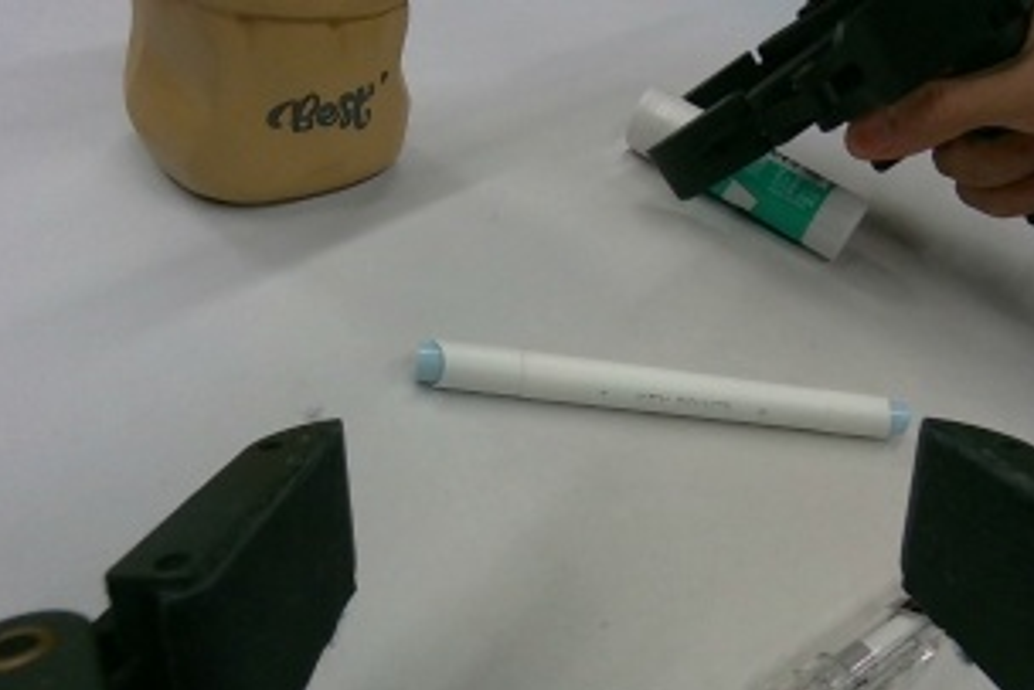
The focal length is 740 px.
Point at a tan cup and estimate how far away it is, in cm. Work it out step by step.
Pixel: (267, 103)
Edges: (127, 101), (406, 101)
Size in the image = 406 - 127 = 279 px
Real size ~ 8.0 cm
Depth = focal length * real size / size in the image = 740 * 8.0 / 279 = 21.2 cm
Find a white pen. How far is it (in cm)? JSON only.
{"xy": [484, 368], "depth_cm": 19.3}
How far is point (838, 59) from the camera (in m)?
0.21
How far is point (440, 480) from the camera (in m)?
0.18
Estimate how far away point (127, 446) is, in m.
0.17
